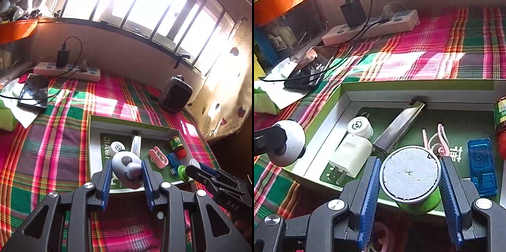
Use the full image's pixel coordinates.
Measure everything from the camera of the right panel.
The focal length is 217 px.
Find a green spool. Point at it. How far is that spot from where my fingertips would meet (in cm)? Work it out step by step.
Where the fingertips would meet: at (408, 168), depth ≈ 12.9 cm
Green spool: at (412, 181), depth ≈ 10.4 cm
Ahead = object depth - fingertip depth = 10.4 - 12.9 = -2.5 cm
Right of the fingertips ≈ 0.2 cm
Down from the fingertips ≈ 0.0 cm
Distance = √(ahead² + right² + down²) = √((-2.5)² + 0.2² + 0.0²) = 2.5 cm
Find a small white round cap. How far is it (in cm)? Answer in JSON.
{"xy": [360, 126], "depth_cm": 24.4}
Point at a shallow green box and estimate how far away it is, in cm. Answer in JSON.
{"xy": [437, 87], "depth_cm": 24.8}
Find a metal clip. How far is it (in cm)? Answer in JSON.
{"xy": [400, 126], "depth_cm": 23.9}
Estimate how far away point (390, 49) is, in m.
0.409
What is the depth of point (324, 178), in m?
0.224
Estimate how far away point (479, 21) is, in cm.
41.9
